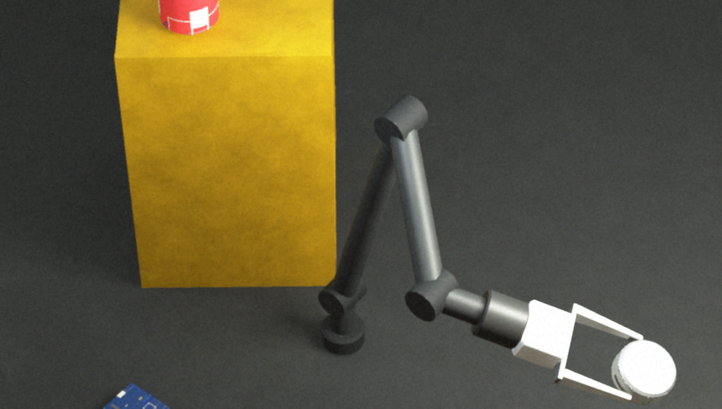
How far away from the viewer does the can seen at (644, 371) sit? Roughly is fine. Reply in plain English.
Maybe 301 cm.
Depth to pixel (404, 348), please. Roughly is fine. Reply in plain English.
It's roughly 346 cm from the lens.
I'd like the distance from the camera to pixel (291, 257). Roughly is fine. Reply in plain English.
The depth is 350 cm.
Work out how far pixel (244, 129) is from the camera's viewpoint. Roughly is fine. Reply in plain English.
328 cm.
